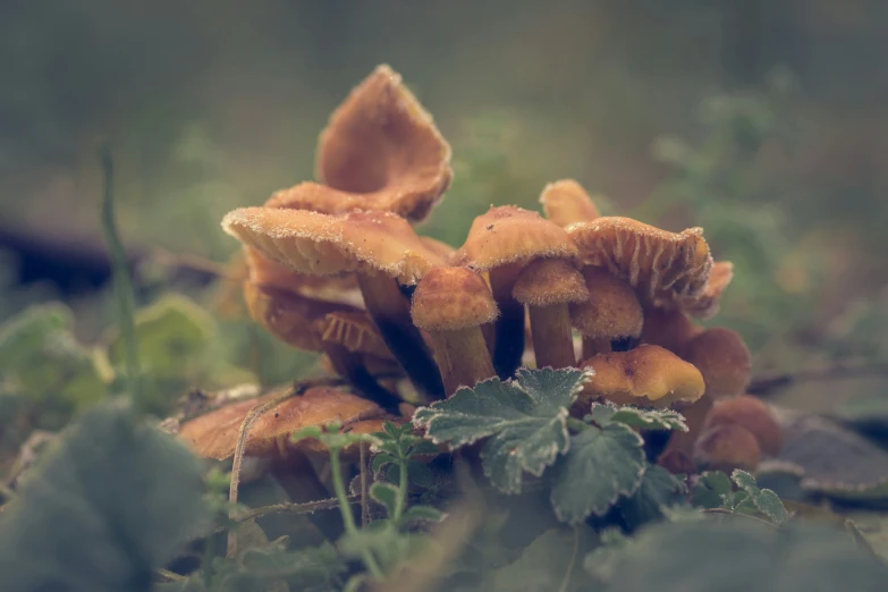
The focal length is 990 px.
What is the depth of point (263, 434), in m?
0.20
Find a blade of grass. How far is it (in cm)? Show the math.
Pixel: (120, 273)
Edge pixels: (102, 146), (136, 405)
Size in the image = √((136 − 102)² + (405 − 146)²) = 261 px
True size ≈ 5.0 cm
Distance from the camera = focal length × true size / size in the image = 990 × 5.0 / 261 = 19.0 cm
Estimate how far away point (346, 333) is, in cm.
21.2
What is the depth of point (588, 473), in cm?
16.5
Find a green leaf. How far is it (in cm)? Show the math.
Pixel: (509, 421)
Edge pixels: (430, 437), (573, 400)
Size in the image = √((573 − 430)² + (437 − 400)²) = 148 px
True size ≈ 2.6 cm
Distance from the camera = focal length × true size / size in the image = 990 × 2.6 / 148 = 17.4 cm
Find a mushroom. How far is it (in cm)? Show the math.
Pixel: (358, 255)
Edge pixels: (243, 208), (442, 387)
Size in the image = √((442 − 243)² + (387 − 208)²) = 268 px
True size ≈ 5.2 cm
Distance from the camera = focal length × true size / size in the image = 990 × 5.2 / 268 = 19.2 cm
